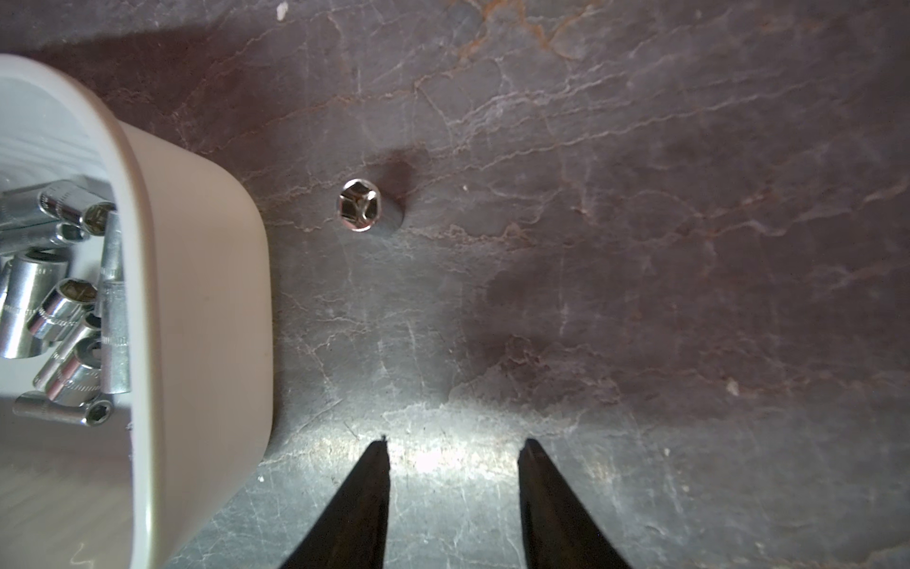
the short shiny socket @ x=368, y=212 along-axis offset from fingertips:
5 centimeters.
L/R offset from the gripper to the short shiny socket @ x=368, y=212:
Left: 3 centimeters.
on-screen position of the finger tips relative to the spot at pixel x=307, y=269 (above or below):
Below.
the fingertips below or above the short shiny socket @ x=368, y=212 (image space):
Below.
